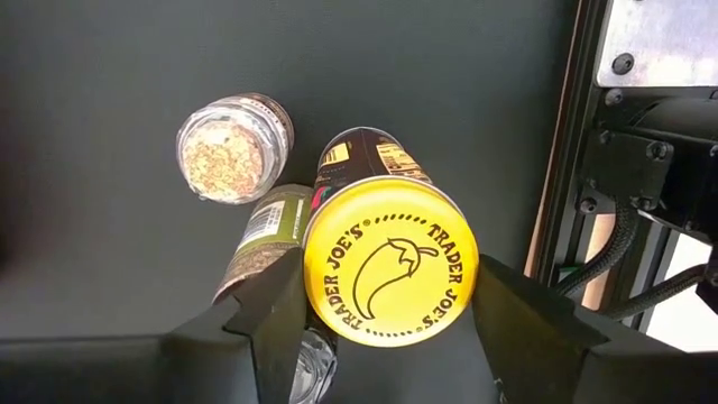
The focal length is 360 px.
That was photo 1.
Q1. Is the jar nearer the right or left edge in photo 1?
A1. left

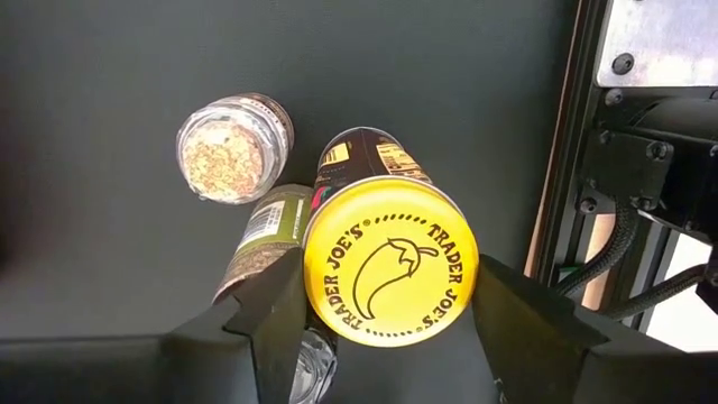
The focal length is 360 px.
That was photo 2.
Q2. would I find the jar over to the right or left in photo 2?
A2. left

